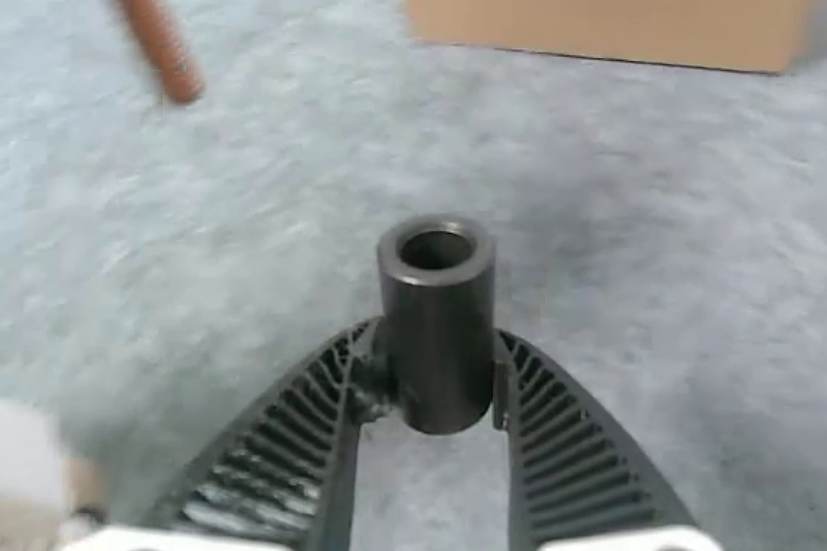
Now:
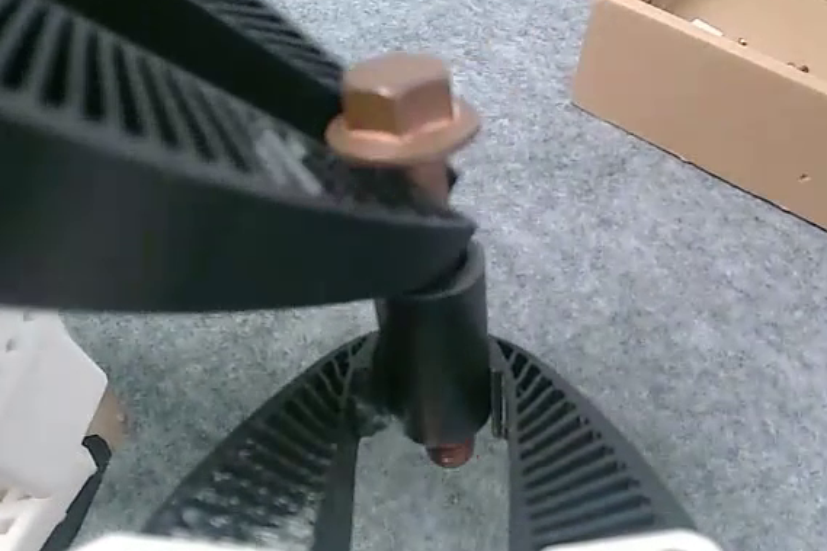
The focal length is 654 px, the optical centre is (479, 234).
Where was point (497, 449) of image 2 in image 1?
hidden
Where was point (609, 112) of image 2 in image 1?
[454, 34]
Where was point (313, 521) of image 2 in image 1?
on the gripper
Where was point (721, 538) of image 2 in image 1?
[667, 377]
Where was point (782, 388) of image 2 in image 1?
[685, 227]
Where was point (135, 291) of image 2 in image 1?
on the gripper
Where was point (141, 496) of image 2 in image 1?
hidden
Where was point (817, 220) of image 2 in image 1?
[675, 60]
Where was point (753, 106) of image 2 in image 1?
out of view
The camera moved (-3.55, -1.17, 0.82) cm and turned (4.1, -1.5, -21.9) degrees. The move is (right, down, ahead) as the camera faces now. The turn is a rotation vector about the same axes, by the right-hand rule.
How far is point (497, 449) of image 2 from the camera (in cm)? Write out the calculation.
Same point in image 1: hidden, so can't triangulate
Depth by eye ≈ 23.7 cm
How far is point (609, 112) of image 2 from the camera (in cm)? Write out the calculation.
Same point in image 1: (454, 34)
Lens distortion: small
Corrected for the turn = (454, 34) rotated by (-4.1, 1.5, 21.9) degrees = (537, 91)
Parallax in x = 537 − 609 = -72 px
Pixels from centre = 537 − 479 = 58 px
Depth = (focal length × move right − pixels from centre × move ahead) / parallax = (654 × (-3.55) − 58 × 0.82) / (-72) = (-2321.7 − 47.56) / (-72) = -2369.26 / (-72) = 32.9 cm
